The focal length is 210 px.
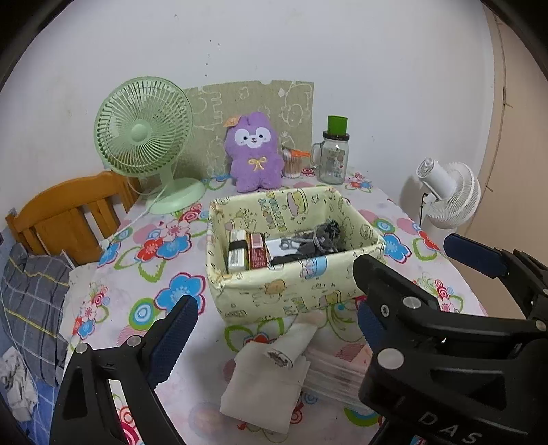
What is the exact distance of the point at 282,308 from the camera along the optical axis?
0.234 meters

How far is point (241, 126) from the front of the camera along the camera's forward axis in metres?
0.485

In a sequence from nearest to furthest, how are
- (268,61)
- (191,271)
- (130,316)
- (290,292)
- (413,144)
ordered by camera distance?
(290,292), (130,316), (191,271), (268,61), (413,144)

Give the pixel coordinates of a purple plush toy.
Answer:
(254, 154)

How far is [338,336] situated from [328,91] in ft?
2.067

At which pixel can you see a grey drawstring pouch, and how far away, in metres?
(325, 236), 0.294 metres

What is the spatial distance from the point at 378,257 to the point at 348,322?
94 millimetres

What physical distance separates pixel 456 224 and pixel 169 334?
0.857 m

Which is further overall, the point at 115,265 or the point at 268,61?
the point at 268,61

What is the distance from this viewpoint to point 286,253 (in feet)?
1.108

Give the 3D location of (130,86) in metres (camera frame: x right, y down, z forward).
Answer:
(-0.268, -0.281, 0.236)

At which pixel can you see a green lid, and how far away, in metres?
(337, 125), 0.457 metres

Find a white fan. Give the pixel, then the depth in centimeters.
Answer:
(448, 192), 56.8 centimeters

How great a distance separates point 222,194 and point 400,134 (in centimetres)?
66.9

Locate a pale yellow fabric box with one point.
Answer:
(290,294)

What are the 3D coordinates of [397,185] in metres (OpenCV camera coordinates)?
(0.506, -0.224, 0.760)

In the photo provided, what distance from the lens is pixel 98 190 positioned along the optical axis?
0.495 meters

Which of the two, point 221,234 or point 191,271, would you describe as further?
point 191,271

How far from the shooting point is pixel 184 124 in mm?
342

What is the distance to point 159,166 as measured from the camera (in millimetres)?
378

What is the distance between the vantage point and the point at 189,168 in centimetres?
58.1

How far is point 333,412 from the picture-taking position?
15.9 centimetres

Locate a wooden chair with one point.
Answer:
[68,212]
